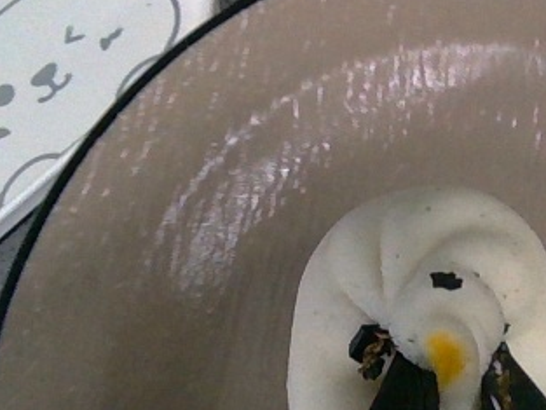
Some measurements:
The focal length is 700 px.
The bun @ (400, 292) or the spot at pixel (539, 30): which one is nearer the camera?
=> Pretty sure it's the bun @ (400, 292).
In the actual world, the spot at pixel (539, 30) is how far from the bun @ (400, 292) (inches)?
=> 4.2 in or so.
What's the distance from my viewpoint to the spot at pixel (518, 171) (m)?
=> About 0.168 m.
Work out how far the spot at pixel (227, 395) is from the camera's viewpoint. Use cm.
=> I'd say 17.7 cm.
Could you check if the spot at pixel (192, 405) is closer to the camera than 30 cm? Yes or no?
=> yes
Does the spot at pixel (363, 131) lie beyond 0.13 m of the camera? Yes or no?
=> yes
